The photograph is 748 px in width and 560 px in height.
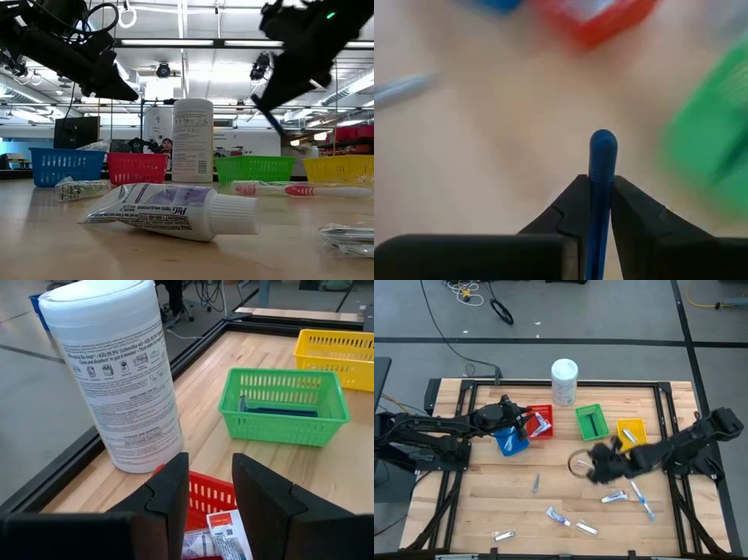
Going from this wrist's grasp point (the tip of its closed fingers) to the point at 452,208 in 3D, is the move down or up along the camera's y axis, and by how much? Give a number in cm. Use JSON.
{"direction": "down", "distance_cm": 4.1}

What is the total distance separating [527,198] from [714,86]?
21.9 centimetres

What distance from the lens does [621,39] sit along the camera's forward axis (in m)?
0.31

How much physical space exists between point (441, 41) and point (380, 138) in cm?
12.7

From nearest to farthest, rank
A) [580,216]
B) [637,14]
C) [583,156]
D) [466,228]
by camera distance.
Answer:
[580,216] < [466,228] < [583,156] < [637,14]

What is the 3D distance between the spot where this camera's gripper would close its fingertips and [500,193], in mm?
149

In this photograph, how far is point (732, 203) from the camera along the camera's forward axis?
228 millimetres

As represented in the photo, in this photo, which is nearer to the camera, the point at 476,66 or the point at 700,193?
the point at 700,193

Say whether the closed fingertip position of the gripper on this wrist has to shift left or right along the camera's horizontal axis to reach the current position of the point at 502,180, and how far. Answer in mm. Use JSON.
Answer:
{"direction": "left", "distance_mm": 72}

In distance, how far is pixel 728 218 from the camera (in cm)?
22.5

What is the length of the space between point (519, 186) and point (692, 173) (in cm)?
16.9

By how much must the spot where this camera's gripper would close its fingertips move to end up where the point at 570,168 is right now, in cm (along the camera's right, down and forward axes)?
(-0.9, 0.9, 13.8)

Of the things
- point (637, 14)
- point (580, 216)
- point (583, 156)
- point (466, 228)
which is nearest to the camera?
point (580, 216)

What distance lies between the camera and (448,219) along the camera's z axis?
22.5cm

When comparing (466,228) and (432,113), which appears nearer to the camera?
(466,228)

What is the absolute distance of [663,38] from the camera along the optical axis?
309mm

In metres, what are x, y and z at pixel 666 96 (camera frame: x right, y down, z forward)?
(0.122, -0.051, 0.284)

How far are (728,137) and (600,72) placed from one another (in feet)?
0.51

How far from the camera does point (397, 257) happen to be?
3.5 cm

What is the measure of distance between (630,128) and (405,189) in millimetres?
222

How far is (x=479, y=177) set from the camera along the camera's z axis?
24.0cm

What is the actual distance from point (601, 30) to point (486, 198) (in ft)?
0.67

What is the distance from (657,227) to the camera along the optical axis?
2.42 inches

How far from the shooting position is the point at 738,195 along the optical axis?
0.23 meters

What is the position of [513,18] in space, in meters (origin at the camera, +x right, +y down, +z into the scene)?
(-0.059, -0.151, 0.319)

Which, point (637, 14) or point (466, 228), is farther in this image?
point (637, 14)

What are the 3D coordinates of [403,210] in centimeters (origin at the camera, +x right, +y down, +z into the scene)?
(-13.5, 6.1, 22.7)
